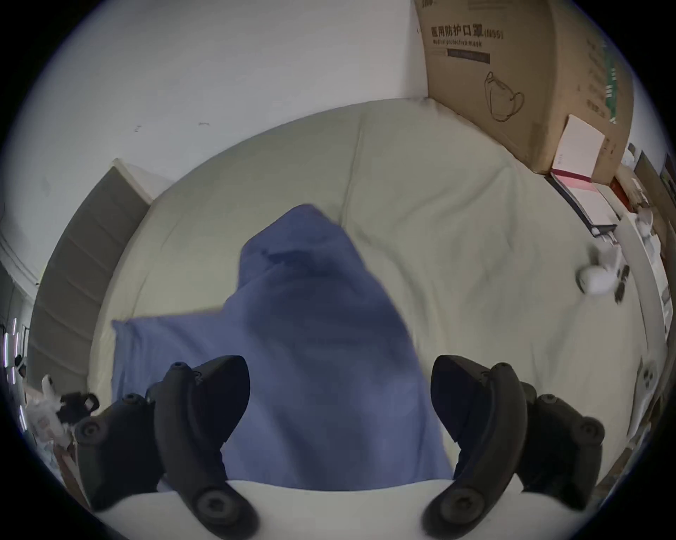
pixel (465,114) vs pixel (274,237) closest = pixel (274,237)
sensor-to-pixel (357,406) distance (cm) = 14.8
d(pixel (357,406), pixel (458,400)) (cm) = 11.0
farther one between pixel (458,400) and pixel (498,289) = pixel (498,289)
